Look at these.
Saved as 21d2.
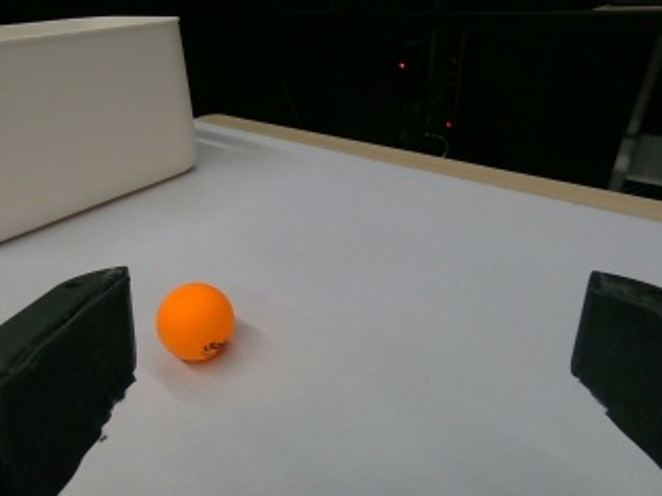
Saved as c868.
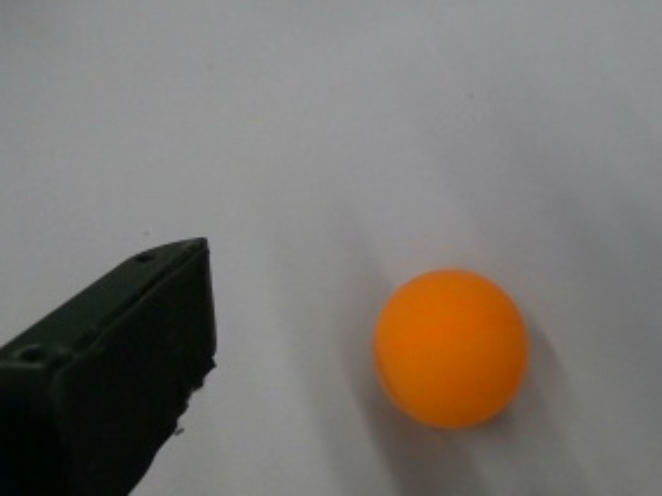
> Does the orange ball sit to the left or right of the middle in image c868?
right
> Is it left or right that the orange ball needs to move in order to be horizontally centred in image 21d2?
right
